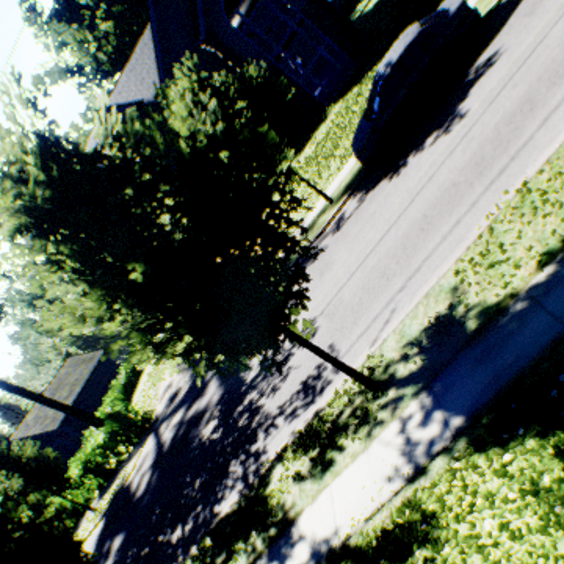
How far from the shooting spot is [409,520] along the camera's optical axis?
5.41 meters

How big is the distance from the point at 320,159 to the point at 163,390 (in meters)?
14.0

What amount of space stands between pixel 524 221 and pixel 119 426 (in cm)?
2205

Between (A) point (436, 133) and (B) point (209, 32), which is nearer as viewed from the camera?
(A) point (436, 133)

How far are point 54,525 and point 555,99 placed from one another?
1207 centimetres

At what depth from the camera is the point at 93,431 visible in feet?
110

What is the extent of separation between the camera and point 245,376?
1529 cm

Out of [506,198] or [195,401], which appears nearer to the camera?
[506,198]

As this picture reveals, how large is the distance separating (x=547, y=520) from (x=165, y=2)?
112 feet

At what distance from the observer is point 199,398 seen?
18909 millimetres

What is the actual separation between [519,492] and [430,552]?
4.13 feet

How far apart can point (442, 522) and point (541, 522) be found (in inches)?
46.7

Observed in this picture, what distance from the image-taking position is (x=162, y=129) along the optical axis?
33.6m

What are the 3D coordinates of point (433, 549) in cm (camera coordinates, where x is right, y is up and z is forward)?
(160, -283, 487)

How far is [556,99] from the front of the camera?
8606 mm

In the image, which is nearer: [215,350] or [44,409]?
[215,350]

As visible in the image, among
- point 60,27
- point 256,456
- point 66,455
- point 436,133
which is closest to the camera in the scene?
point 256,456

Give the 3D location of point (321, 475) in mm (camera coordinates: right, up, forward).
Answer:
(655, -3157, 7768)

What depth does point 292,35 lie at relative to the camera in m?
32.1

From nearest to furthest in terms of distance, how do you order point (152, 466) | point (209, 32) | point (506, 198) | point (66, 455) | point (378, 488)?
point (378, 488) < point (506, 198) < point (152, 466) < point (209, 32) < point (66, 455)

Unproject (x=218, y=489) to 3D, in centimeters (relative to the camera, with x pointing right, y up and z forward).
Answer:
(-151, -506, 1175)

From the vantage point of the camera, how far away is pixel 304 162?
2647cm

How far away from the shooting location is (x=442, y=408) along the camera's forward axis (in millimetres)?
6182
